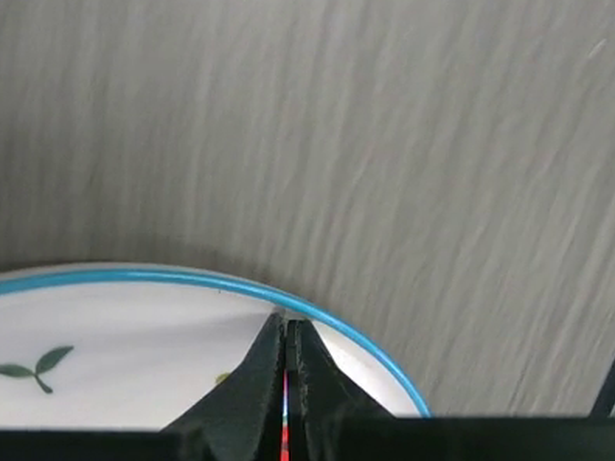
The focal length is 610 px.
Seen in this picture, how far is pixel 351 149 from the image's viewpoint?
153mm

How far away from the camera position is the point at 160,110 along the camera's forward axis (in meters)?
0.133

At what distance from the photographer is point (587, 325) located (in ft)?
0.685

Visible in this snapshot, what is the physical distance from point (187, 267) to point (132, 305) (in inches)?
0.60

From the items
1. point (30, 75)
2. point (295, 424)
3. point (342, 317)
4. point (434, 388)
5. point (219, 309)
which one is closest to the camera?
point (295, 424)

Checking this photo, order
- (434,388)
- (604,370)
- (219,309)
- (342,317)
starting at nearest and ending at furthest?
(219,309)
(342,317)
(434,388)
(604,370)

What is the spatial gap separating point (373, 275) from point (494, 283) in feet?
0.139

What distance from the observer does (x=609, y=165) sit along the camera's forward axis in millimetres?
184

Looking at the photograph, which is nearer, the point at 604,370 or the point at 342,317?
the point at 342,317

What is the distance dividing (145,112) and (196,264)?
0.039 m

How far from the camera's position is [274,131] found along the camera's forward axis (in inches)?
5.67

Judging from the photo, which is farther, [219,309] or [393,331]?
[393,331]

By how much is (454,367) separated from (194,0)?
13.3 centimetres

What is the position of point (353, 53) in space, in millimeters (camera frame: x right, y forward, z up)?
(11, 143, 41)

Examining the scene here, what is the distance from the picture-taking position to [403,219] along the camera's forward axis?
16.6 centimetres

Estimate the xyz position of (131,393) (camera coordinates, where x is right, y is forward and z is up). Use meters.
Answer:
(-0.044, 0.150, -0.041)

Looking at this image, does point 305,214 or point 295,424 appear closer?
point 295,424

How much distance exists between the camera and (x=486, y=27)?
5.99 inches

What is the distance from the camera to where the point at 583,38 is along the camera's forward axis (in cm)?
16.3

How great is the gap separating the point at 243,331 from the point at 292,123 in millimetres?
53

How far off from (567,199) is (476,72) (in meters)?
0.054

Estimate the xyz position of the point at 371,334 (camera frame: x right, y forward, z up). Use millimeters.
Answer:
(19, 178, -30)

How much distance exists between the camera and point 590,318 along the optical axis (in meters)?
0.208
